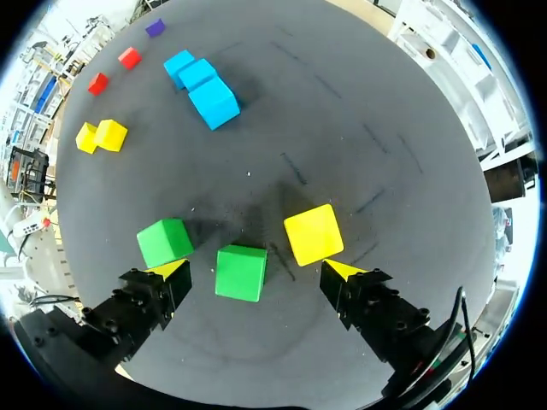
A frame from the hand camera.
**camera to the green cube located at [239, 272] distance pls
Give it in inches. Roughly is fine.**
~4 in

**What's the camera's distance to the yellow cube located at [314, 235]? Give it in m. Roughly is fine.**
~0.10 m

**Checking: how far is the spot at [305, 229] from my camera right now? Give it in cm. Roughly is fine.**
~10 cm

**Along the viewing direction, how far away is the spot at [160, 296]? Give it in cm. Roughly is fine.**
~6 cm

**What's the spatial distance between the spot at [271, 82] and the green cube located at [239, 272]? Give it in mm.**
~169 mm

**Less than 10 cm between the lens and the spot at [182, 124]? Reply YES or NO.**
NO

